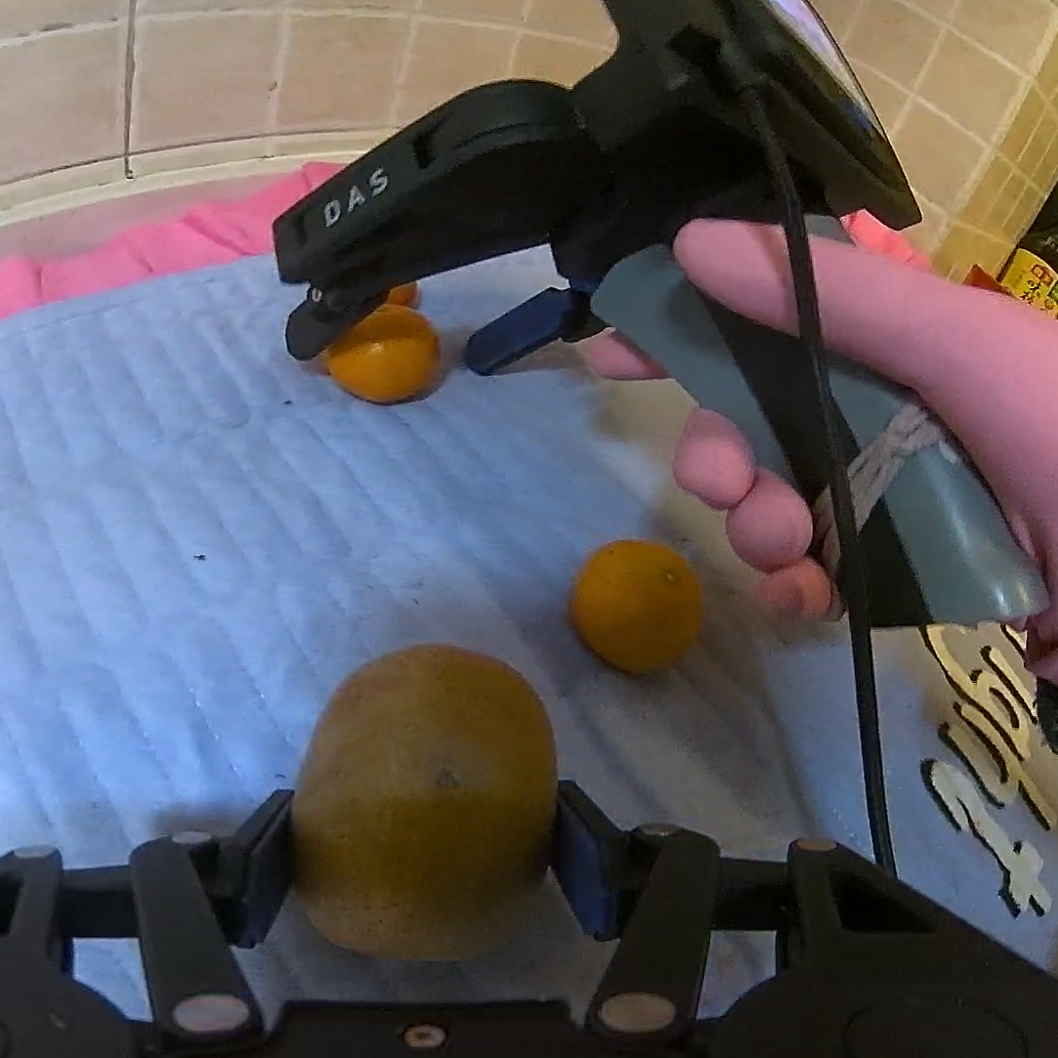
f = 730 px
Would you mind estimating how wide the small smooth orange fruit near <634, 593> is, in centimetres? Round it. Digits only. 4
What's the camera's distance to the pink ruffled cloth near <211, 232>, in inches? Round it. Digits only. 11
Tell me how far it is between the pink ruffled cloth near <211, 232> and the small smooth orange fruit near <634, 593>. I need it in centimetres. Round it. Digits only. 25
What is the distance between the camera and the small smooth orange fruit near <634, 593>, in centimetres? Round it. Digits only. 20
